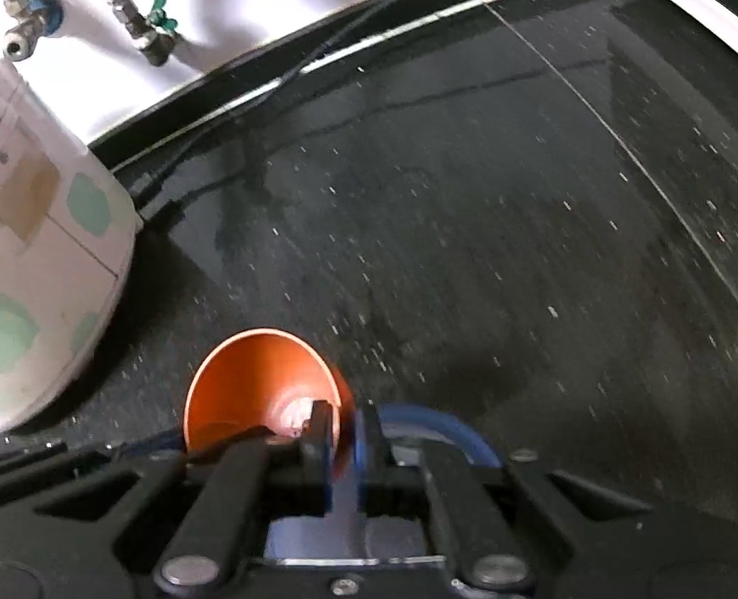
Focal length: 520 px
1. If I drew a straight line from point (262, 195) to point (509, 107), how long would it be? I need it in cm. No need to be exact.
about 20 cm
2. If I drew a straight line from point (98, 598) to point (262, 262), how long would it be? I need it in cm. No need to be exact.
about 33 cm
3. If I drew a straight line from point (554, 427) to point (475, 144), how long would it be? I need it in cm. No need to be exact.
about 21 cm
4. Point (499, 387) is how far from the camera? I need it in cm. No need to be exact.
about 26 cm
5. Guess how far point (475, 144) is from the lens. I need it in cm. No need to be exact.
about 36 cm
6. Need depth of point (262, 195) from the camera. I need it in cm. No need to be exact.
about 41 cm
